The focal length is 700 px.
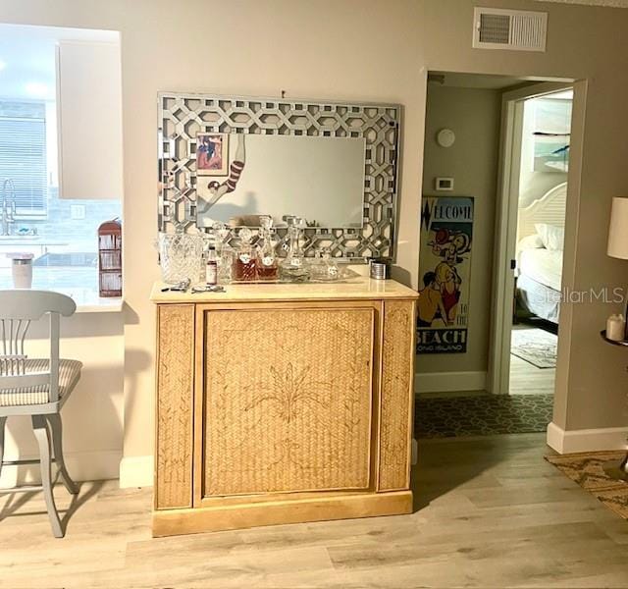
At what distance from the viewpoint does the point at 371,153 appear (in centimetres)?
347

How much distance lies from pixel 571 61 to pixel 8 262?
3.20 meters

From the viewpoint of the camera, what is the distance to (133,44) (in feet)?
10.5

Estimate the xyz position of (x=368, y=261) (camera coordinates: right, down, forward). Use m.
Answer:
(0.27, -0.17, 3.54)

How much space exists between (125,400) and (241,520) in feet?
2.83

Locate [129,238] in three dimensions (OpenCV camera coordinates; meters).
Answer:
(-0.88, -0.27, 3.33)

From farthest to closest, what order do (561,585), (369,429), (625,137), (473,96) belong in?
(473,96), (625,137), (369,429), (561,585)

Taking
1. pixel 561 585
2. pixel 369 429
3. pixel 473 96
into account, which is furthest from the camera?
pixel 473 96

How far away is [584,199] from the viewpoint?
12.4ft

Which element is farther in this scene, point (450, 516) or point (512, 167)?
point (512, 167)

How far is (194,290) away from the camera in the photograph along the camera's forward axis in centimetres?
300

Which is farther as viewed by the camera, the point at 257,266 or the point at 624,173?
the point at 624,173

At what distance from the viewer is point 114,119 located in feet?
11.0

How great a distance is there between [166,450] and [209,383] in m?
0.33

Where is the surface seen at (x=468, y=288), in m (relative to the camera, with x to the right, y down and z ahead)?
(1.12, -0.05, 5.11)

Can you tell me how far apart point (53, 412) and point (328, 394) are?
3.75 feet

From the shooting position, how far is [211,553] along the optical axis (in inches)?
112

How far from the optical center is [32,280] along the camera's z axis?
3.68 meters

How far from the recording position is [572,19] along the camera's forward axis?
3637mm

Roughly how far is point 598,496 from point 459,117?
2689mm

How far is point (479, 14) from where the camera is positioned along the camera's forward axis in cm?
350

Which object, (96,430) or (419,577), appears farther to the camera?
(96,430)

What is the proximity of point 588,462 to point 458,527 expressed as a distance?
3.75 feet
